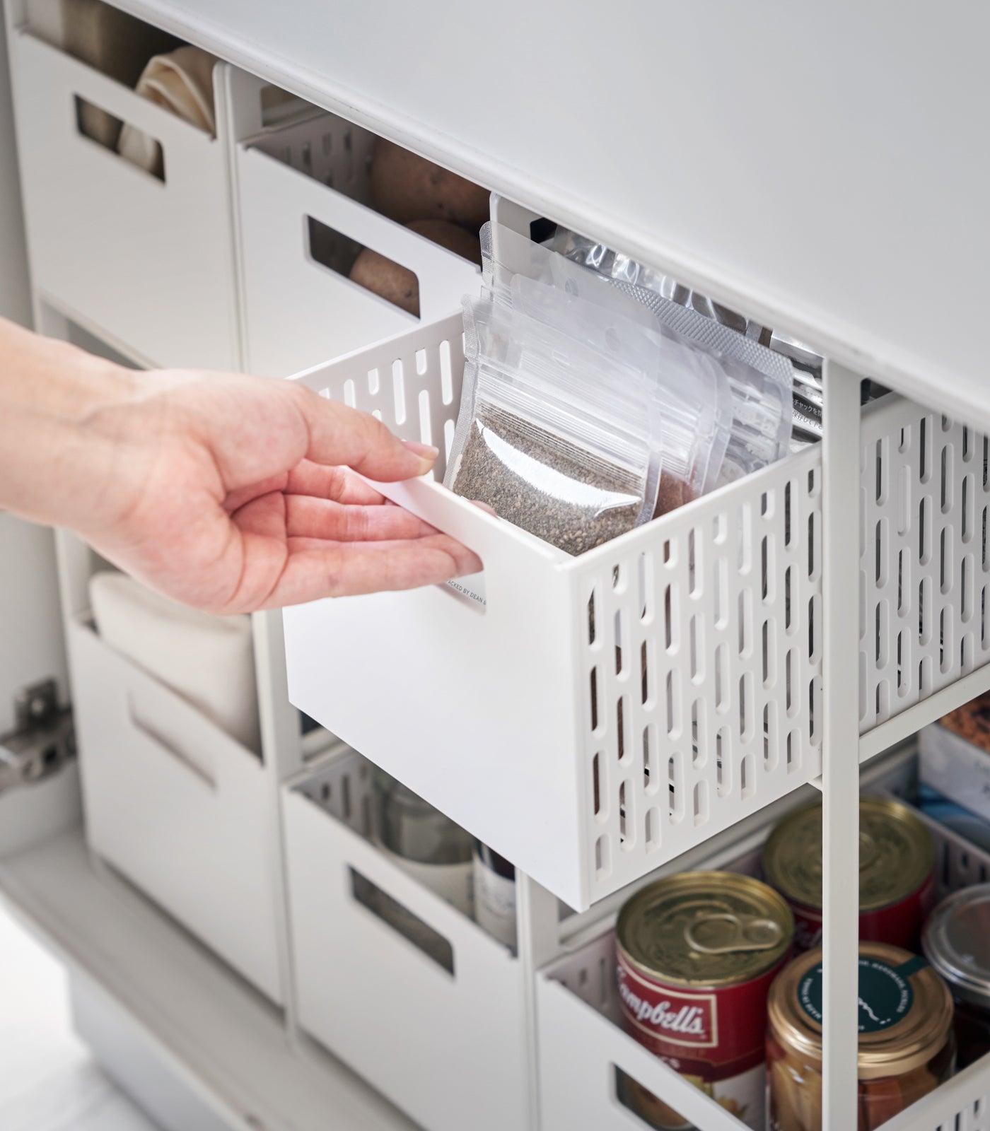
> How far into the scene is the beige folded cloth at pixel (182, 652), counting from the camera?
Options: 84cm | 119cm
119cm
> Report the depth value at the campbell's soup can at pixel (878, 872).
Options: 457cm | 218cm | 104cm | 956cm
104cm
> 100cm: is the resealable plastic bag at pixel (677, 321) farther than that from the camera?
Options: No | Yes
No
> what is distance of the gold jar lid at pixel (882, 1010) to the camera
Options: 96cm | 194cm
96cm
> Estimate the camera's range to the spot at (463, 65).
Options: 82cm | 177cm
82cm
